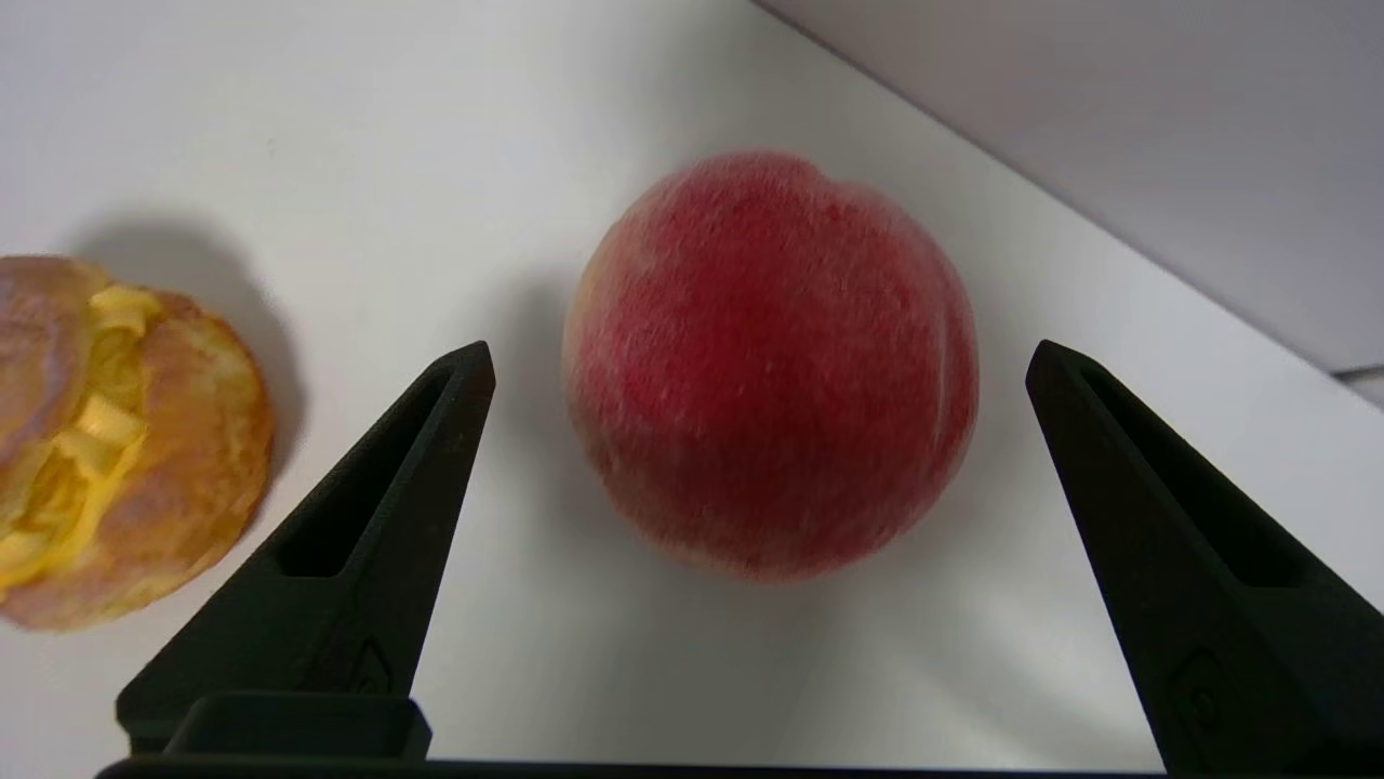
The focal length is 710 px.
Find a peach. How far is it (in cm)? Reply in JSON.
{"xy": [769, 361], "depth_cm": 9.4}
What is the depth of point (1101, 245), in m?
0.187
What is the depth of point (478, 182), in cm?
19.0
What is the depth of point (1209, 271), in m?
0.174
